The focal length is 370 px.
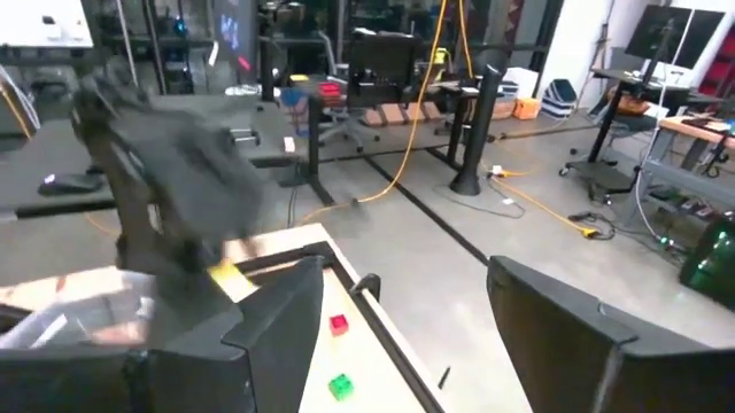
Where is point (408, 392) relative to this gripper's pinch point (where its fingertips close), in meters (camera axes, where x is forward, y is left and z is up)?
(0.506, -0.046, -0.291)

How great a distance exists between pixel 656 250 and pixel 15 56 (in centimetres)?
442.8

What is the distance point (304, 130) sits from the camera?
309.9cm

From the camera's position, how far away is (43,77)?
2564 mm

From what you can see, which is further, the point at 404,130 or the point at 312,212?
the point at 404,130

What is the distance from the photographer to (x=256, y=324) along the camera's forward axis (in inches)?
2.58

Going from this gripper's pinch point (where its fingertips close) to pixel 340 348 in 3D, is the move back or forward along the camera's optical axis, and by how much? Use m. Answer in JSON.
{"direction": "forward", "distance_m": 0.571}

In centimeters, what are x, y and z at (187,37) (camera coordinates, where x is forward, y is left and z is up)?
(312.7, 157.8, 143.3)

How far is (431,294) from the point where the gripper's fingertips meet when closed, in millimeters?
2019

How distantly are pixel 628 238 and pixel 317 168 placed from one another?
7.749ft

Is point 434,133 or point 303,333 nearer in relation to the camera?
point 303,333

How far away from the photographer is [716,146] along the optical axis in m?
2.50

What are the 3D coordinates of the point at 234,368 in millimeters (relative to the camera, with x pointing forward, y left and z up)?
(54, 20, -23)

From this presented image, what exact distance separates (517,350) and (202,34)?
12.316 feet

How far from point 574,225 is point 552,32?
3435 millimetres

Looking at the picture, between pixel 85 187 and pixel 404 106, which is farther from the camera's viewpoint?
pixel 404 106

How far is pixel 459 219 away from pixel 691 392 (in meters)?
2.76

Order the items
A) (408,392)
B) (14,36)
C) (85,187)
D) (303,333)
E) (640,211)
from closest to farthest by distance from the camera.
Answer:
(303,333)
(408,392)
(85,187)
(14,36)
(640,211)

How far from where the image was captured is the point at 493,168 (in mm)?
3434

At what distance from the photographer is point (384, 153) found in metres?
3.66

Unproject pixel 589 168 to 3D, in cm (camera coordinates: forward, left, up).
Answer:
(339.8, -197.4, 35.2)

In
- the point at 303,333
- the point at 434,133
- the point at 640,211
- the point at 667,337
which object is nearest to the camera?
the point at 667,337

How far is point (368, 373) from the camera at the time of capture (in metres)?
0.64

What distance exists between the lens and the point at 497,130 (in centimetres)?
447.5

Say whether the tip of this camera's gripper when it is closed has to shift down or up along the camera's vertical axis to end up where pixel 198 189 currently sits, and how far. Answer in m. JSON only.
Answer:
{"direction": "up", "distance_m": 0.030}

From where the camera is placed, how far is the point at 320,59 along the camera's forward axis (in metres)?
3.52

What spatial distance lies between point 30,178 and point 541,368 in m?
1.27
